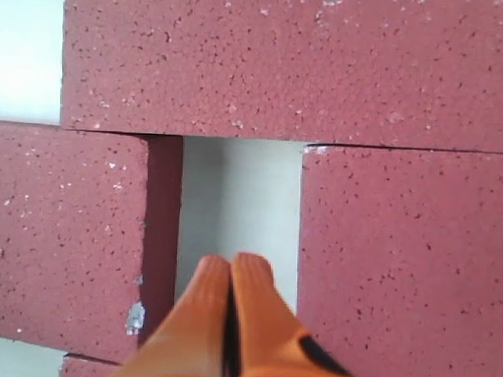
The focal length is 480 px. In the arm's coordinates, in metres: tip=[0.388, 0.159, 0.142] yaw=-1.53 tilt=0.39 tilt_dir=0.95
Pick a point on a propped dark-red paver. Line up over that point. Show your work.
Propped dark-red paver: pixel (416, 45)
Spot straight below the gripper: (302, 203)
Offset right in the picture: about 0.046 m
Offset up in the picture: about 0.072 m
Picture right, in the arm's axes = (cos(yaw), sin(yaw)) = (cos(-1.53), sin(-1.53)) = (0.041, -0.999)
Picture up, in the arm's axes = (-sin(yaw), cos(yaw)) = (0.999, 0.041)
Move = offset right * picture right + offset up * picture up = 0.046 * (0.041, -0.999) + 0.072 * (0.999, 0.041) = (0.074, -0.043) m
New position = tip + move = (0.388, 0.159) + (0.074, -0.043) = (0.462, 0.116) m
Length of the move = sqrt(0.074^2 + (-0.043)^2) = 0.086 m
Lined up before moving (within 0.02 m)? 0.086 >= 0.02, so no
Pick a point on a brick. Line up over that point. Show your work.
Brick: pixel (49, 224)
Spot straight below the gripper: (302, 203)
Offset right in the picture: about -0.135 m
Offset up in the picture: about -0.022 m
Picture right, in the arm's axes = (cos(yaw), sin(yaw)) = (cos(-1.53), sin(-1.53)) = (0.041, -0.999)
Picture up, in the arm's axes = (-sin(yaw), cos(yaw)) = (0.999, 0.041)
Move = offset right * picture right + offset up * picture up = -0.135 * (0.041, -0.999) + (-0.022) * (0.999, 0.041) = (-0.028, 0.134) m
New position = tip + move = (0.388, 0.159) + (-0.028, 0.134) = (0.360, 0.293) m
Length of the move = sqrt((-0.028)^2 + 0.134^2) = 0.137 m
Lined up before moving (within 0.02 m)? 0.137 >= 0.02, so no
